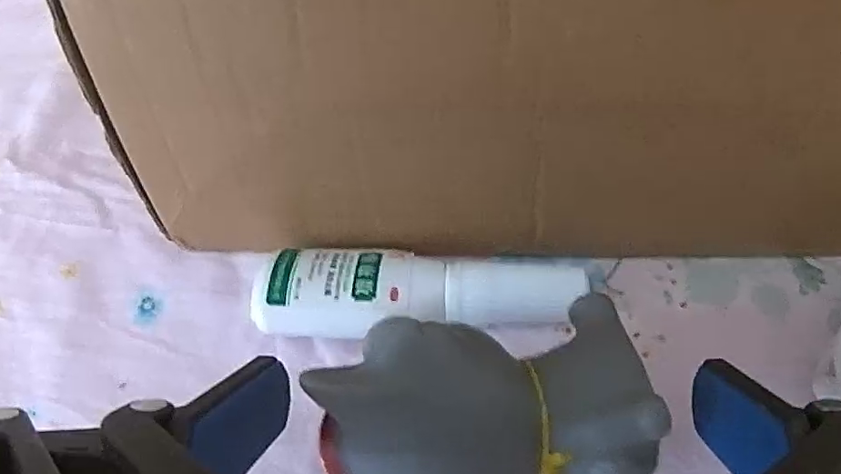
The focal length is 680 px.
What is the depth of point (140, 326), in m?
0.190
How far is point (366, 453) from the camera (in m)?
0.122
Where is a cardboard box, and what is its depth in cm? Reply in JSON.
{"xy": [392, 5], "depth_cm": 13.6}
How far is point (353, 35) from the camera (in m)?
0.142
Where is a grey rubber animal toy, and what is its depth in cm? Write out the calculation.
Pixel: (443, 425)
Opposite edges: (320, 441), (657, 395)
Size in the image = sqrt((657 - 320)**2 + (441 - 395)**2) = 340 px
True size ~ 6.7 cm
Distance from the camera = focal length * true size / size in the image = 680 * 6.7 / 340 = 13.4 cm
